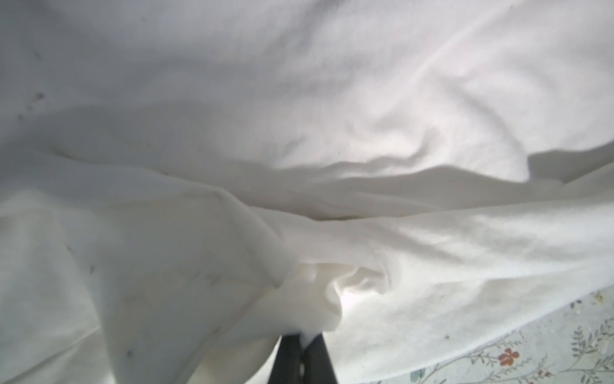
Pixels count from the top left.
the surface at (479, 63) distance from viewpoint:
12 cm
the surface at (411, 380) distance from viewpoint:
15 cm
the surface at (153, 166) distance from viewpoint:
11 cm
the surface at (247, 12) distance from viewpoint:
10 cm
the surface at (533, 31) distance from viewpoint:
12 cm
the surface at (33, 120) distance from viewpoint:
10 cm
